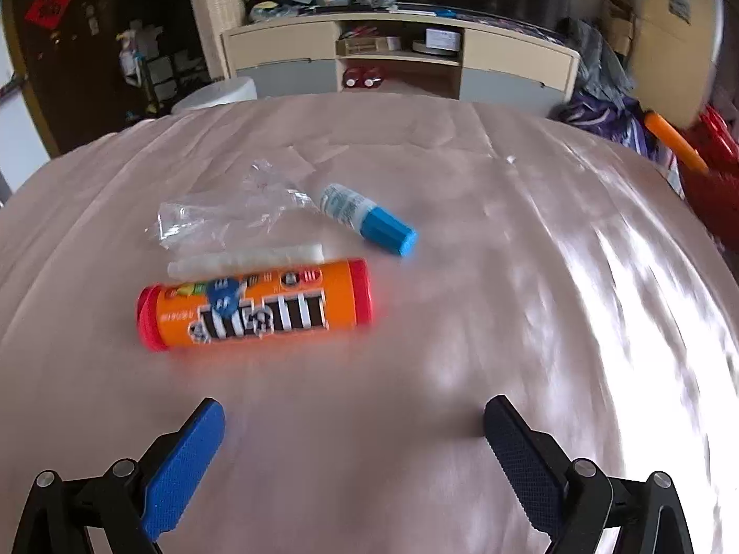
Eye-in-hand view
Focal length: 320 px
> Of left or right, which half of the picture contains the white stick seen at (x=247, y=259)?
left
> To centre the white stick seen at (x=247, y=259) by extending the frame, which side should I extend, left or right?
left
